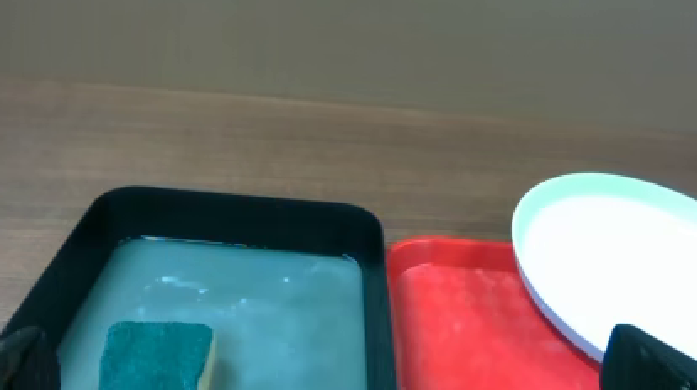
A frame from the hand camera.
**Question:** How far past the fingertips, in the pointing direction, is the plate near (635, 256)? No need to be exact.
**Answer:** That'd be 10 in.

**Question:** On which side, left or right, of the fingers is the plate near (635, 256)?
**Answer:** Confirmed: right.

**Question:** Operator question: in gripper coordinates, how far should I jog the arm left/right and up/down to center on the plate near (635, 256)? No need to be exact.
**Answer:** It's 9 in to the right and 7 in down in the gripper's frame.

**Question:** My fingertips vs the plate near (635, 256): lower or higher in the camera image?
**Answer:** In the camera image, the fingertips appear lower than the plate near (635, 256).

